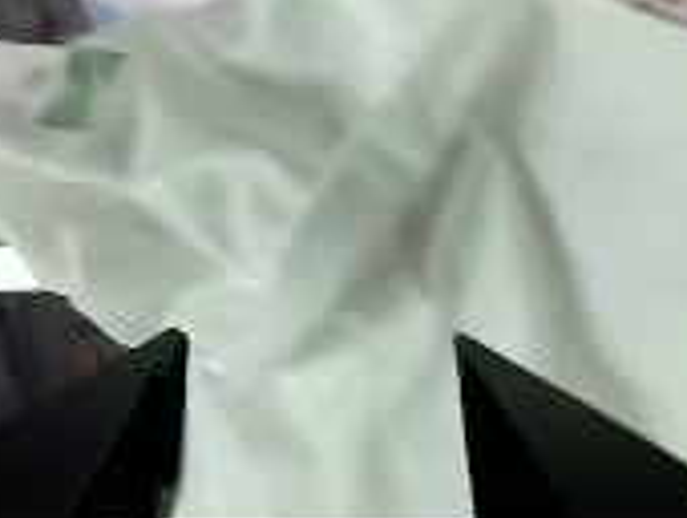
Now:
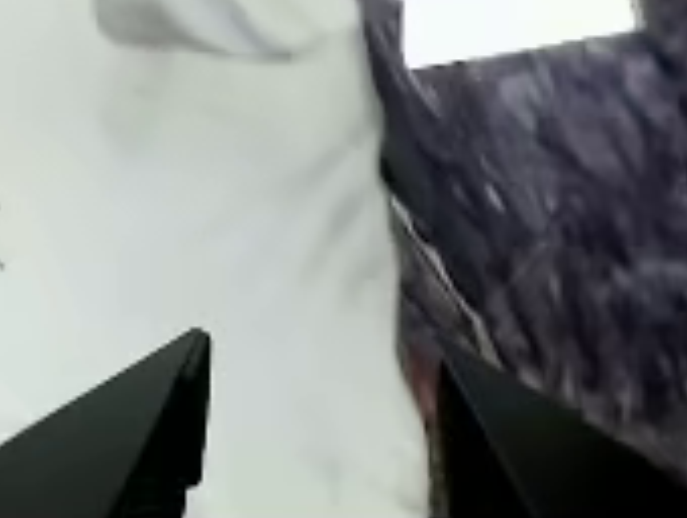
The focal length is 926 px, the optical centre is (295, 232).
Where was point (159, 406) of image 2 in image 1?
on the gripper
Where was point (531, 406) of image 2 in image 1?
on the gripper
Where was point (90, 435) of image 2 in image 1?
on the gripper
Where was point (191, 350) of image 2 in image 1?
on the gripper
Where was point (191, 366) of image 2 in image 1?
on the gripper
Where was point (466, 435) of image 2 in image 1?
on the gripper
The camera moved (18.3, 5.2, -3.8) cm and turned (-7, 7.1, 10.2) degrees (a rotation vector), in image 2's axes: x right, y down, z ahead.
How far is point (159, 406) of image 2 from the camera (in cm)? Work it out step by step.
Same point in image 1: it moves with the camera, so can't triangulate
Estimated depth ≈ 13.2 cm
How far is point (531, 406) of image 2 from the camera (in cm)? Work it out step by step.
Same point in image 1: it moves with the camera, so can't triangulate
Estimated depth ≈ 13.2 cm
